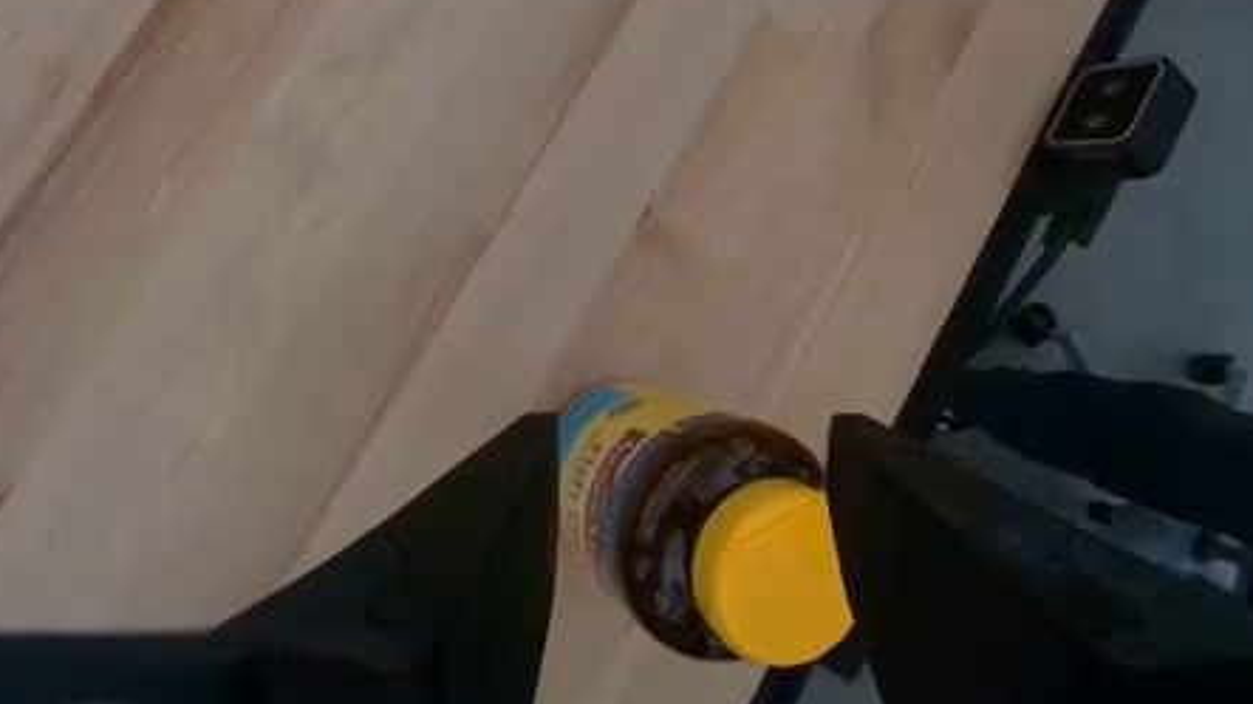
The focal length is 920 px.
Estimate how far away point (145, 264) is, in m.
0.308
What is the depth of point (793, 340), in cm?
39.3
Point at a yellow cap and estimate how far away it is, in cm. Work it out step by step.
Pixel: (767, 558)
Opposite edges: (746, 486), (787, 666)
Size in pixels = sqrt((787 - 746)^2 + (666 - 486)^2) = 185 px
True size: about 4.8 cm
Distance = focal length * true size / size in pixels = 920 * 4.8 / 185 = 23.9 cm
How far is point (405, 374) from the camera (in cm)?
33.9
